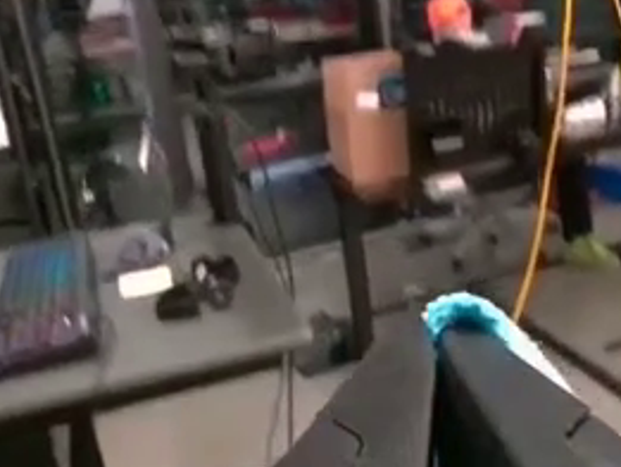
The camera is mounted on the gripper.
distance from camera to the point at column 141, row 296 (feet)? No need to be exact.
4 ft
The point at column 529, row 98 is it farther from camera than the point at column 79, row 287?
yes
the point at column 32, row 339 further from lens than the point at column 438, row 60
no
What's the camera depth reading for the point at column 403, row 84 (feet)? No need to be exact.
8 ft
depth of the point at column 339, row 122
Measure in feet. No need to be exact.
8 ft
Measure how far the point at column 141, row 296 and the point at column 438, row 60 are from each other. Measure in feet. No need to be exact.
4 ft
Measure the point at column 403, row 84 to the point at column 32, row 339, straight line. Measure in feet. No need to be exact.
5 ft
